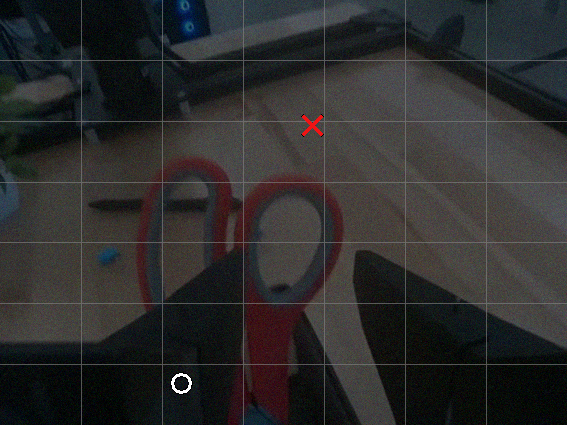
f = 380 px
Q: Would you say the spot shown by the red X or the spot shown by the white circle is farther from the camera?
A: spot shown by the red X
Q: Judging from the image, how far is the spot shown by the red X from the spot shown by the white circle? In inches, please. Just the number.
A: 14.7
